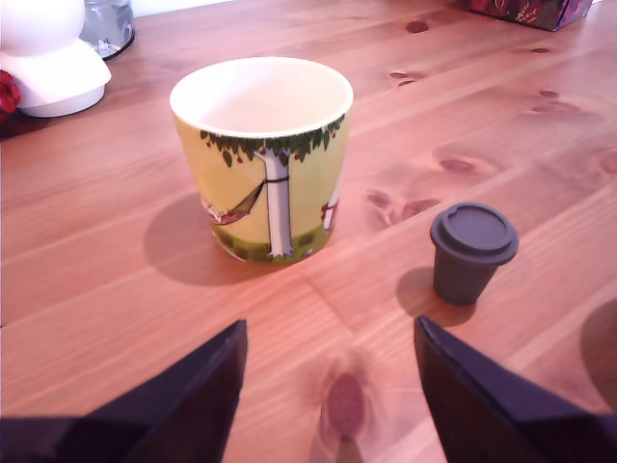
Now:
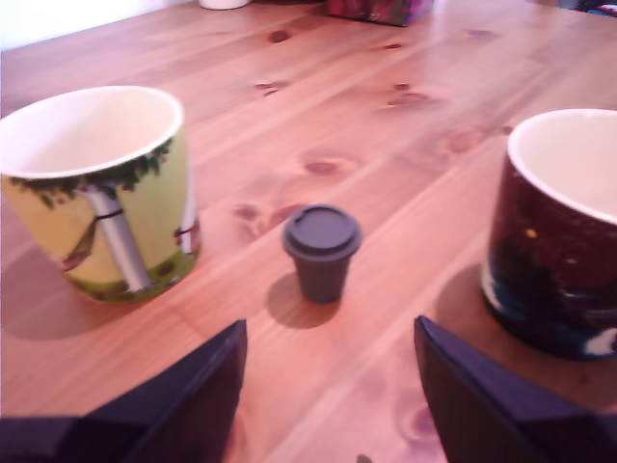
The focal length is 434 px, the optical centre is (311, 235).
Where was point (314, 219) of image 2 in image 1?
[468, 218]
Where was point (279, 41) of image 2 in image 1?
[416, 32]
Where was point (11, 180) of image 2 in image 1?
[200, 133]
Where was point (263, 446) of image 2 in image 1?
[391, 431]
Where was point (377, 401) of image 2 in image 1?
hidden
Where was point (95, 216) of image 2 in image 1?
[265, 179]
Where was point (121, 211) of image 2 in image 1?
[287, 179]
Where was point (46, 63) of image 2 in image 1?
[194, 29]
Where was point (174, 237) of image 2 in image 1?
[321, 211]
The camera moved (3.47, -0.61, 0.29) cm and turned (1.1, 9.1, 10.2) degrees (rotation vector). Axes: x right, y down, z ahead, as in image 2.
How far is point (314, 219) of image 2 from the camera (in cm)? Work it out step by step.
Match in image 1: (468, 218)
Lens distortion: small
Corrected for the turn = (468, 218) rotated by (-1.1, -9.1, -10.2) degrees = (389, 206)
Disparity in x = 389 - 314 = 75 px
Pixels from centre = 389 - 311 = 78 px
Depth = (focal length * move right - pixels from centre * move ahead) / disparity = (434 * 3.47 - 78 * 0.29) / 75 = (1505.98 - 22.62) / 75 = 1483.36 / 75 = 19.8 cm
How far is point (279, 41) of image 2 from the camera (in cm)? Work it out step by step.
Match in image 1: (416, 32)
Lens distortion: small
Corrected for the turn = (416, 32) rotated by (-1.1, -9.1, -10.2) degrees = (309, 37)
Disparity in x = 309 - 279 = 30 px
Pixels from centre = 309 - 311 = -2 px
Depth = (focal length * move right - pixels from centre * move ahead) / disparity = (434 * 3.47 - (-2) * 0.29) / 30 = (1505.98 - (-0.58)) / 30 = 1506.56 / 30 = 50.2 cm
